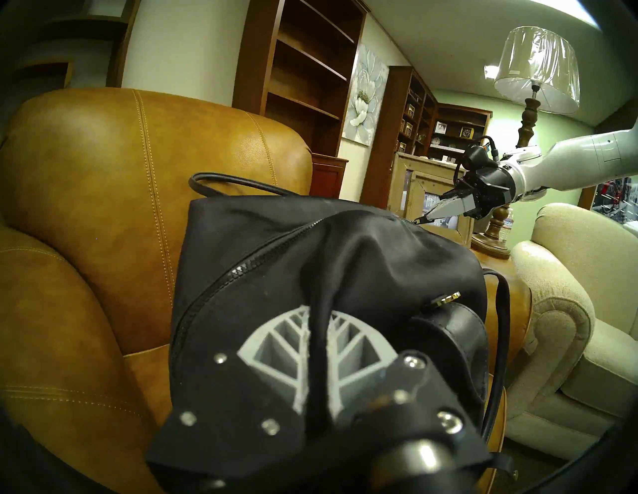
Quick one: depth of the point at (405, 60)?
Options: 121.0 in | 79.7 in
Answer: 121.0 in
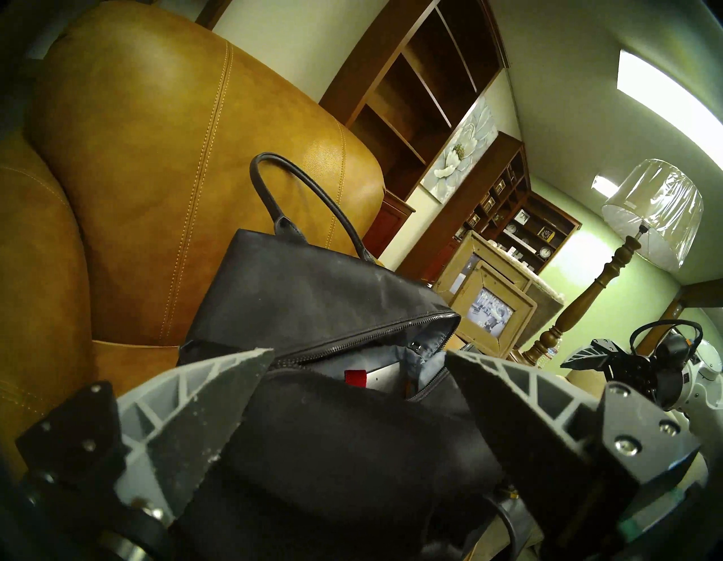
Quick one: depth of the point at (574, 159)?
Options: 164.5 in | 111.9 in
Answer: 111.9 in
